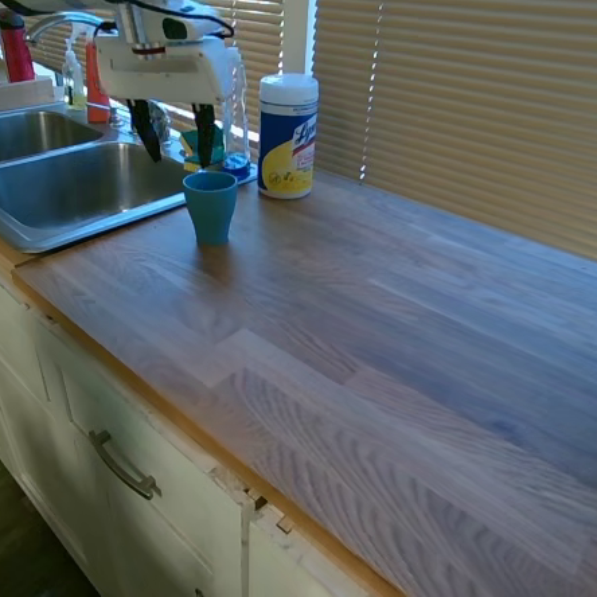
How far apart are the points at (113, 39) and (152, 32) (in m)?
0.090
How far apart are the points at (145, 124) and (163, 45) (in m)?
0.126
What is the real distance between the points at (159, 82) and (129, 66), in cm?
5.0
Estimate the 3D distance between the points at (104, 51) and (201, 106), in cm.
15.2
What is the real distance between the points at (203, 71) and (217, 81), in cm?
2.2
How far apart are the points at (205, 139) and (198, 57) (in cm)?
11.1
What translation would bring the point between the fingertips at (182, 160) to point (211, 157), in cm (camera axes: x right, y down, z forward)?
4.4, 0.1, -2.1
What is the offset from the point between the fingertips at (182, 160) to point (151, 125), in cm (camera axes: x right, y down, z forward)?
-4.2, -4.7, -1.2
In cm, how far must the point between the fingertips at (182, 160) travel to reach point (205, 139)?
6.9
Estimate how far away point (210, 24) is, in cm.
61.7
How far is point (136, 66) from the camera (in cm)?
69.1
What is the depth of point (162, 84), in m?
0.683
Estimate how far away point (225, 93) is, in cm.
64.9
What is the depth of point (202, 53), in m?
0.619
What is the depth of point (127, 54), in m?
0.684
